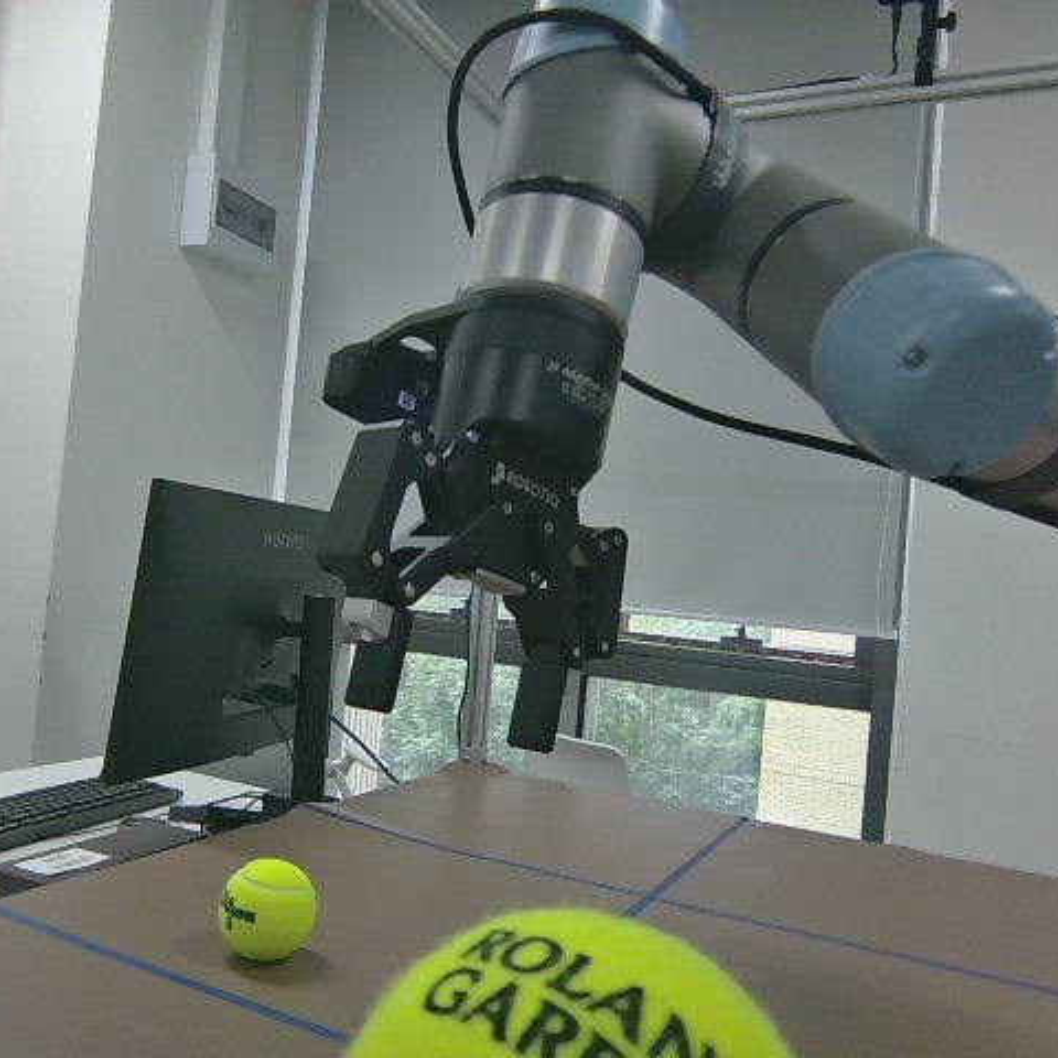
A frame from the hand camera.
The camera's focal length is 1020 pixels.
6 inches of clearance, enough for the ball at pixel (265, 913)?
yes

